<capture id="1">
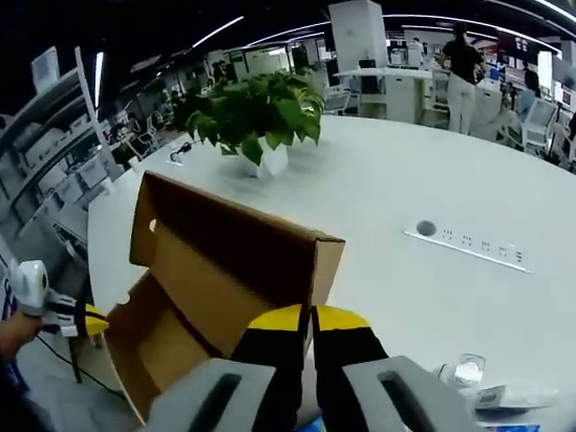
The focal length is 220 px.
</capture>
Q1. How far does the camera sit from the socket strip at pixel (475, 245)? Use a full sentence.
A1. The distance between the lens and the socket strip at pixel (475, 245) is 0.292m.

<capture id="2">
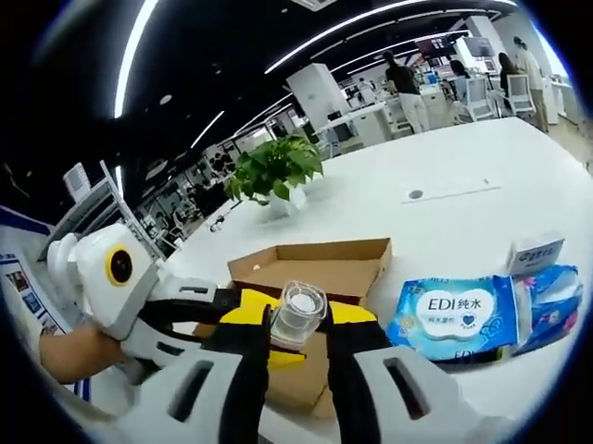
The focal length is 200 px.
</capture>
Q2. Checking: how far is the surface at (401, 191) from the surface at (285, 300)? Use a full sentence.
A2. The distance separating the surface at (401, 191) and the surface at (285, 300) is roughly 0.503m.

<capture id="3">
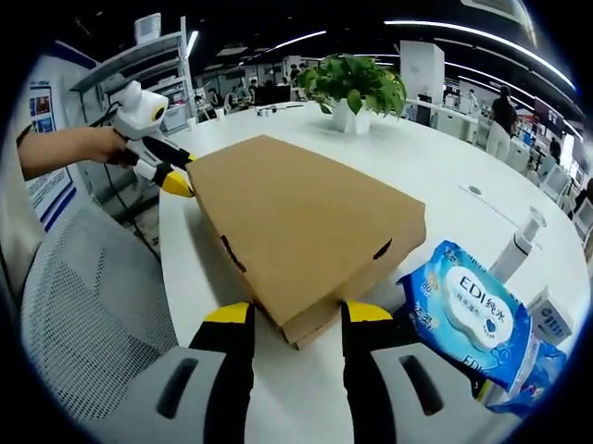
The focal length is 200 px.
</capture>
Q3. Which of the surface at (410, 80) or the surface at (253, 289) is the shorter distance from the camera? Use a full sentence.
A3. Between the surface at (410, 80) and the surface at (253, 289), the one more in the foreground is the surface at (253, 289).

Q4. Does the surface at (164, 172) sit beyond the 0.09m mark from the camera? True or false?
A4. True.

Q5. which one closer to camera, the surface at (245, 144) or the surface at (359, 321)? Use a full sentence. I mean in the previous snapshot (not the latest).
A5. When the surface at (245, 144) and the surface at (359, 321) are compared by distance to the camera, the closer is the surface at (359, 321).

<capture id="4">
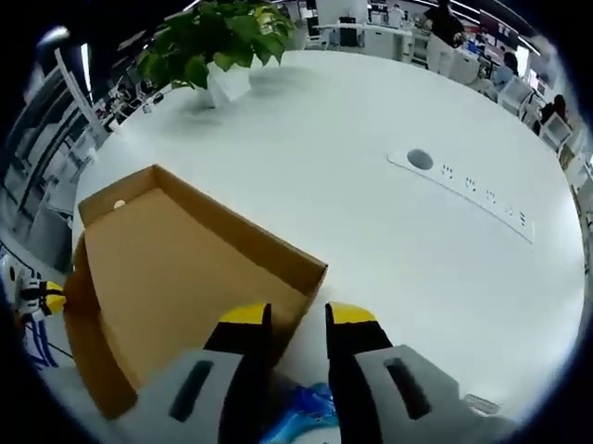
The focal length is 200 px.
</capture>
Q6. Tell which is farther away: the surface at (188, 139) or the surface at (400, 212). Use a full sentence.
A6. Of the surface at (188, 139) and the surface at (400, 212), the more remote from the camera is the surface at (188, 139).

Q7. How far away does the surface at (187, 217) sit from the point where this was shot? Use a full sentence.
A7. The distance from the camera to the surface at (187, 217) is 0.219m.

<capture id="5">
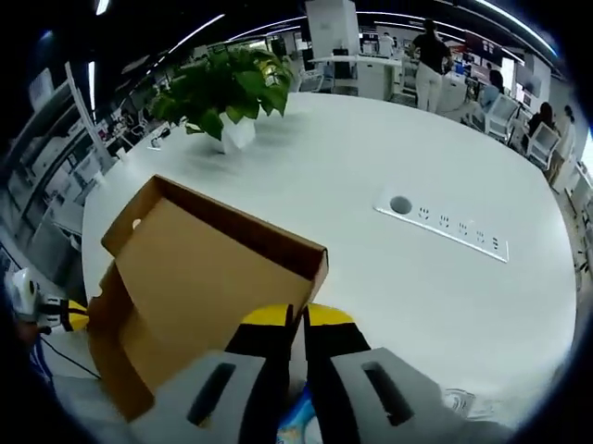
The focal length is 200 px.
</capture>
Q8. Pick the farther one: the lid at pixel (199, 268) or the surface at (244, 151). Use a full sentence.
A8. In terms of distance to the camera, between the lid at pixel (199, 268) and the surface at (244, 151) the larger belongs to the surface at (244, 151).

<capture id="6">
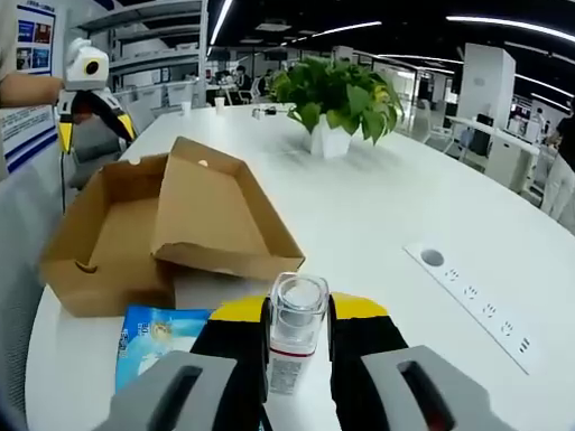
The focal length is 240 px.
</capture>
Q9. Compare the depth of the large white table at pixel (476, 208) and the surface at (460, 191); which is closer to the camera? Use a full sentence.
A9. The large white table at pixel (476, 208) and the surface at (460, 191) differ in depth, and the closer of them is the large white table at pixel (476, 208).

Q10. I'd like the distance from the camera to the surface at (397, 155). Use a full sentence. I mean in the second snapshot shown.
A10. The camera's distance to the surface at (397, 155) comes out to 0.708m.

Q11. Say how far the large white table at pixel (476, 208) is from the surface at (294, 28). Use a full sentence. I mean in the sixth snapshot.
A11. Taking depth into account, the large white table at pixel (476, 208) and the surface at (294, 28) are 6.266m apart.

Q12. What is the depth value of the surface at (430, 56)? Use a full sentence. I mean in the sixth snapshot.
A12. The surface at (430, 56) is at a depth of 3.876m.

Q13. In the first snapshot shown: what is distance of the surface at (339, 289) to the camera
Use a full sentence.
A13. Relative to the camera, the surface at (339, 289) sits at a depth of 0.319m.

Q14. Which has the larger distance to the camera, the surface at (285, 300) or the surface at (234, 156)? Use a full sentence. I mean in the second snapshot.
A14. Of the surface at (285, 300) and the surface at (234, 156), the one with the larger depth is the surface at (234, 156).

